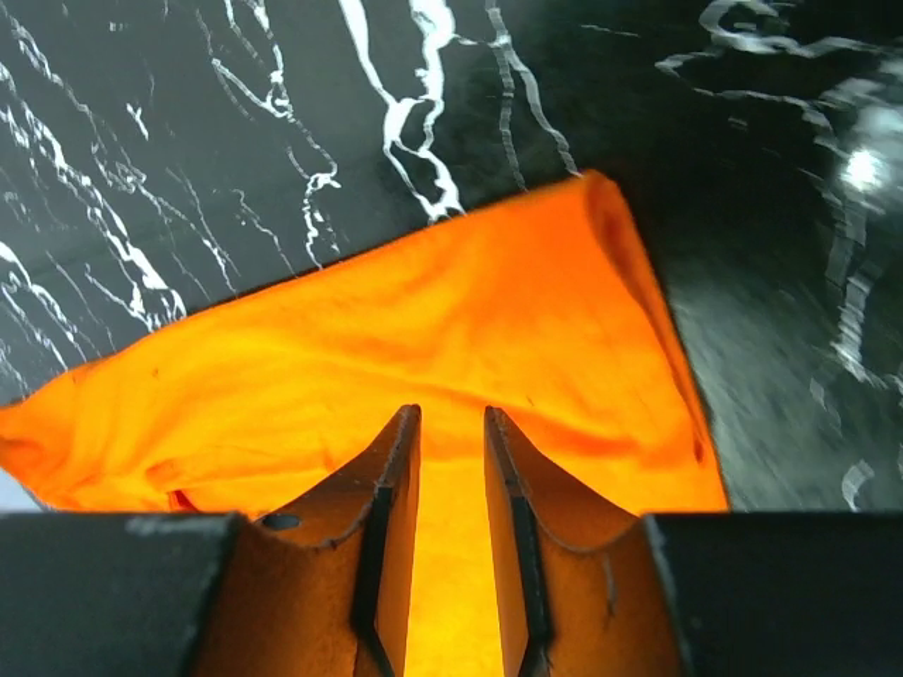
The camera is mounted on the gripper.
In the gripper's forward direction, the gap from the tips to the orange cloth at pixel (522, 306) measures 5 cm.
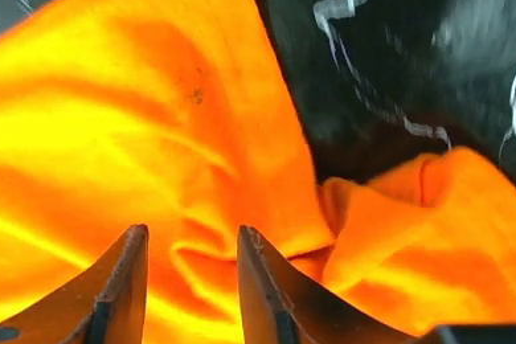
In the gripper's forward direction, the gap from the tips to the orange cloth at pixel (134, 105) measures 6 cm.
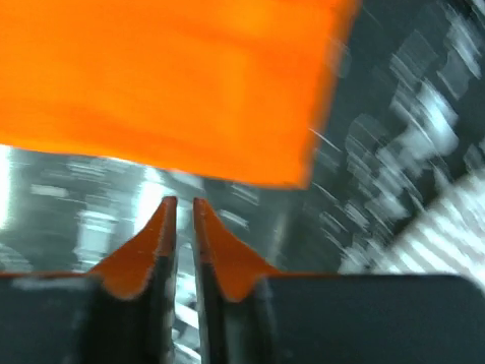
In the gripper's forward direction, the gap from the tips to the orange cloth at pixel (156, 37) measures 12 cm.
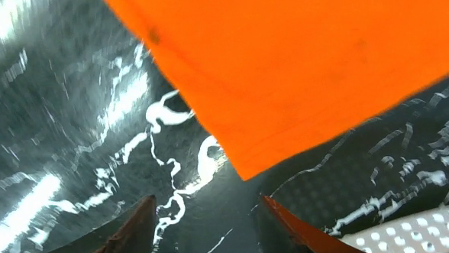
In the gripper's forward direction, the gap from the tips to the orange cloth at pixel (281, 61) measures 7 cm.
